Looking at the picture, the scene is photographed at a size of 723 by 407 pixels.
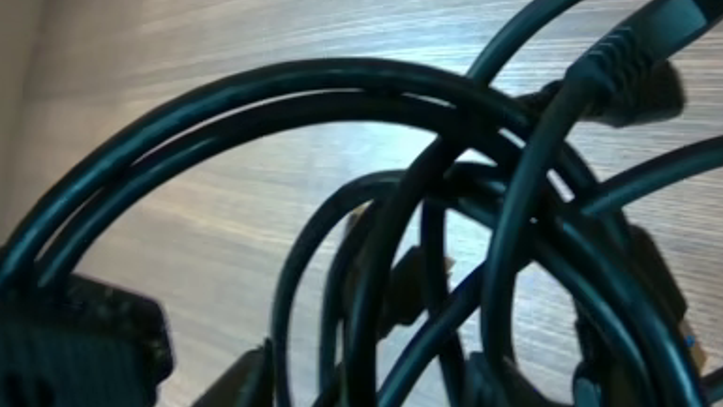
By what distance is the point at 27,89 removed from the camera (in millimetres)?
844

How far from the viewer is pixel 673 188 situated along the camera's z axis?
271 mm

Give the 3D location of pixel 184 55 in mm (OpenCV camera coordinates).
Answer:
(-167, -142, 574)

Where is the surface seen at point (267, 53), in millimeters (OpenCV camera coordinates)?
(-75, -122, 487)

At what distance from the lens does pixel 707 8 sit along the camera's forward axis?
111 millimetres

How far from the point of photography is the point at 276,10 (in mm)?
485

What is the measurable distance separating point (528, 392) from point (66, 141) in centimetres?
75.8

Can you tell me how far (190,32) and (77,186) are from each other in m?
0.511

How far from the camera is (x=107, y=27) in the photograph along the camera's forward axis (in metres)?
0.696

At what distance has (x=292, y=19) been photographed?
471mm

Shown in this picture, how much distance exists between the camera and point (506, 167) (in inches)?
4.19

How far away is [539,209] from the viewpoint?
10.4cm

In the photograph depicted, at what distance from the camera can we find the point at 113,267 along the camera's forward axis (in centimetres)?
61.0

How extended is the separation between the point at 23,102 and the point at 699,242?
86.7 cm

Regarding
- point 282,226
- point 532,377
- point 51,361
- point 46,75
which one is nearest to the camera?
point 51,361

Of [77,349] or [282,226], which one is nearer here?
[77,349]

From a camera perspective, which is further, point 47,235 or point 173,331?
point 173,331

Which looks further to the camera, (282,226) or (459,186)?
(282,226)

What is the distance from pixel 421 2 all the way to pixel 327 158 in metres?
0.123

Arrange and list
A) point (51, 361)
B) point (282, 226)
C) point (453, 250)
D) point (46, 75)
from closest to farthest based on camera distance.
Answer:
point (51, 361)
point (453, 250)
point (282, 226)
point (46, 75)

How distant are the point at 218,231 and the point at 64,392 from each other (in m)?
0.406

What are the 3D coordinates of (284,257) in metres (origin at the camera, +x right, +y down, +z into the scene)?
(-0.055, 0.038, 0.442)

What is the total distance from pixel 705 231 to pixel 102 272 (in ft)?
1.803
